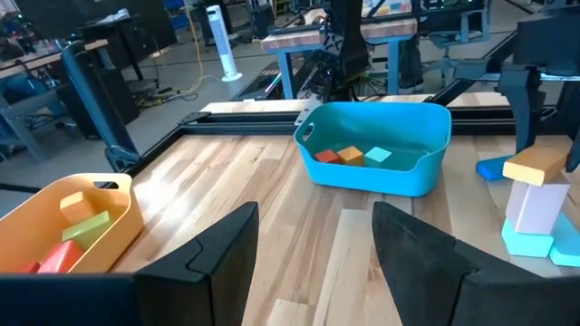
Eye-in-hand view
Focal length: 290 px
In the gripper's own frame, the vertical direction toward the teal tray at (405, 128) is down.
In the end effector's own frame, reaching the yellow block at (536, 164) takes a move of 20.0 cm right, 2.9 cm down and 13.9 cm forward.
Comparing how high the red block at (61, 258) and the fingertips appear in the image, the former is lower.
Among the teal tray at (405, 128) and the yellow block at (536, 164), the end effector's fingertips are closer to the yellow block.
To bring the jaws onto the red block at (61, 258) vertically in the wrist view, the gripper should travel 17.6 cm down.
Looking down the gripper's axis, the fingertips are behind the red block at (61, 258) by 20.2 cm.
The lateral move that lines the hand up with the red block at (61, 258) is 29.7 cm left.
